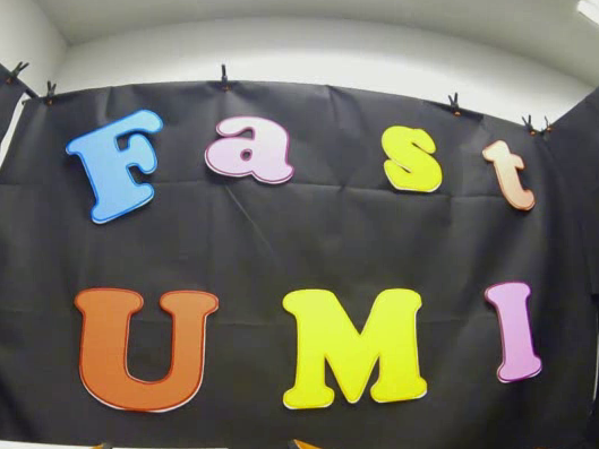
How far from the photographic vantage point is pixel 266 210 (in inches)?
32.02

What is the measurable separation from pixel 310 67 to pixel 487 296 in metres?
1.212

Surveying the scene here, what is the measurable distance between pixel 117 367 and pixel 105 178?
1.615 feet

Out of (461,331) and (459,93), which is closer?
(461,331)

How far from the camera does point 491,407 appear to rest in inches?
26.29

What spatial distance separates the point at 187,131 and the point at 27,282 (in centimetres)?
56.3

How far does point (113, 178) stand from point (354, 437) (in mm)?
846

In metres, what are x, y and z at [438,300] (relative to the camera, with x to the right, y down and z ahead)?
(0.335, 0.182, 0.791)

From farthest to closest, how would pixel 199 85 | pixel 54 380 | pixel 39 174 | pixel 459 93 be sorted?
pixel 459 93
pixel 199 85
pixel 39 174
pixel 54 380

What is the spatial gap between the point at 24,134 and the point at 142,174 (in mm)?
390

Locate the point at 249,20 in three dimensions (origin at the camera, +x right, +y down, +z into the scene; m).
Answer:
(-0.169, -1.237, 1.616)

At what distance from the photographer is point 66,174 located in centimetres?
74.2

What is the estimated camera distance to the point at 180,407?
1.895 ft

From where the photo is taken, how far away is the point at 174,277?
70.2cm

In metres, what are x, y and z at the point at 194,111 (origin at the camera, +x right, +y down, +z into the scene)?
(-0.258, -0.351, 0.894)

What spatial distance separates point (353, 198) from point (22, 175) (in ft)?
2.679

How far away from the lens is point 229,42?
149.3 cm

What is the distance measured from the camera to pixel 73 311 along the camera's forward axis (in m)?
0.615

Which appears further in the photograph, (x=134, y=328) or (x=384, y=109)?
(x=384, y=109)

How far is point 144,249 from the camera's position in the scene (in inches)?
28.11

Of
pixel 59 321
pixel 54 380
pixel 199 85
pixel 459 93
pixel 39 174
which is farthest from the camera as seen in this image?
pixel 459 93

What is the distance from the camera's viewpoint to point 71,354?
0.569 m

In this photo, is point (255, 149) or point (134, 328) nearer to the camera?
point (134, 328)
